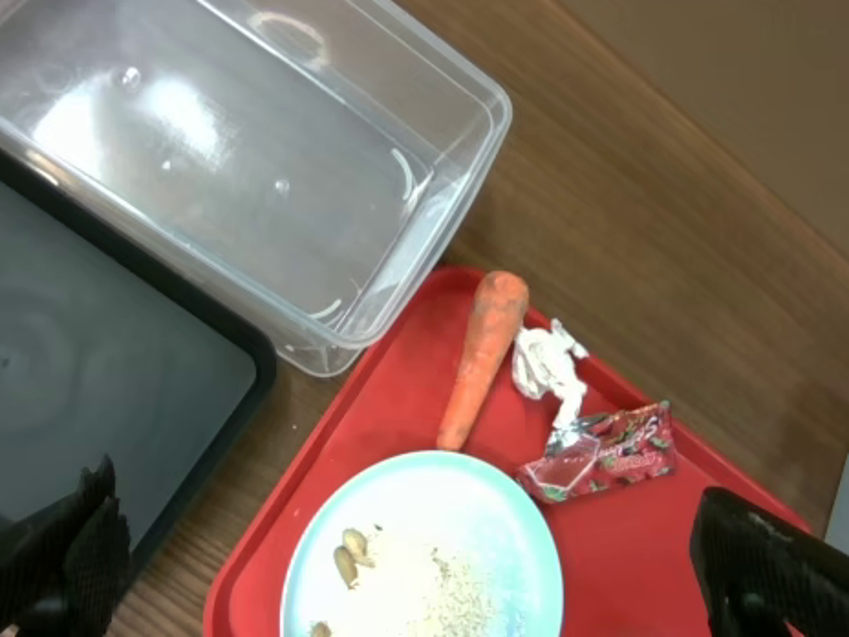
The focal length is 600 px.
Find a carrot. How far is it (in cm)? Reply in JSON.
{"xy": [504, 295], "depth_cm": 39.3}
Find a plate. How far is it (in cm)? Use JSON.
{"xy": [438, 498], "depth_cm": 38.8}
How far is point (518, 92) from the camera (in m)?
0.486
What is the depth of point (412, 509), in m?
0.382
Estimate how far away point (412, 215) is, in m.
0.422
